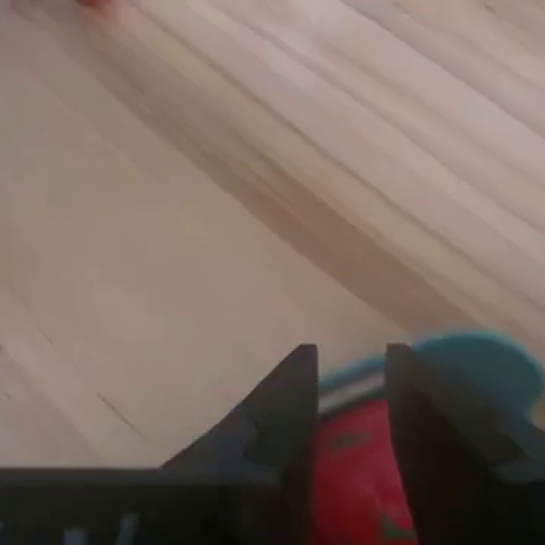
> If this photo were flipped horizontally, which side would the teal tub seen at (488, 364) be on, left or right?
Left.
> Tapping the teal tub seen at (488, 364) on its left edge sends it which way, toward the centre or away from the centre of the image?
Away from the centre.
